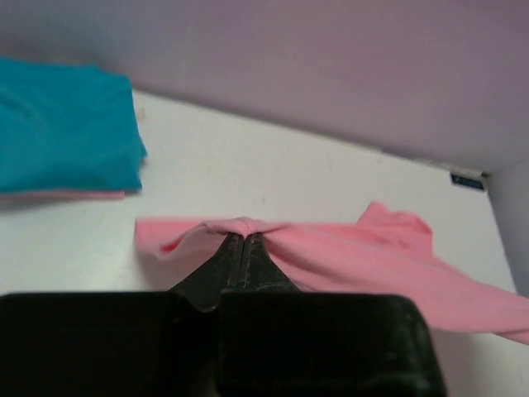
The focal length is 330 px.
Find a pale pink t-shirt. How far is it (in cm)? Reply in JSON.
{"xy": [66, 194], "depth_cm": 46.1}
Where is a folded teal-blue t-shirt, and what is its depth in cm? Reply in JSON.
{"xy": [63, 132], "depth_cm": 43.6}
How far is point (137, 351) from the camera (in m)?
0.032
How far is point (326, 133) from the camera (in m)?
0.697
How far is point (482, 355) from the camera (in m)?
0.610
